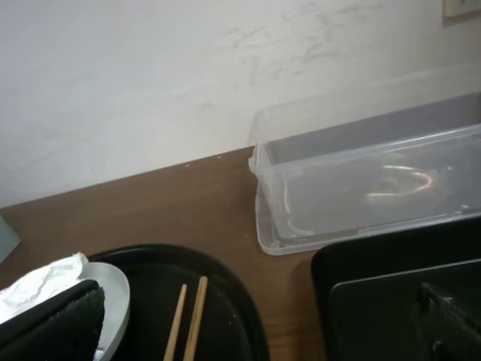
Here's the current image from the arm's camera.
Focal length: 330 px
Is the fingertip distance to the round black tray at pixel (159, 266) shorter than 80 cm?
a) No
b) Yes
b
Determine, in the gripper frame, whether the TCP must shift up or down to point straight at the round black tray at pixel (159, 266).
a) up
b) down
b
